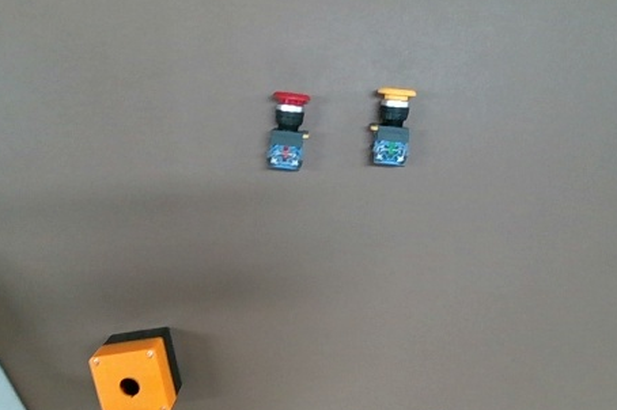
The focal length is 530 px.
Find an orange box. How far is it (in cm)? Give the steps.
Location: (136, 375)
Endpoints: (95, 385), (177, 366)
Apparent size = √((177 - 95)² + (385 - 366)²) = 84 px
Actual size ≈ 8.9 cm
Depth = focal length · actual size / apparent size = 530 · 8.9 / 84 = 56.2 cm
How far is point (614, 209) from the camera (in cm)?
57.8
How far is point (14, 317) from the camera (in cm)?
60.6
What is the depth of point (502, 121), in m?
0.56
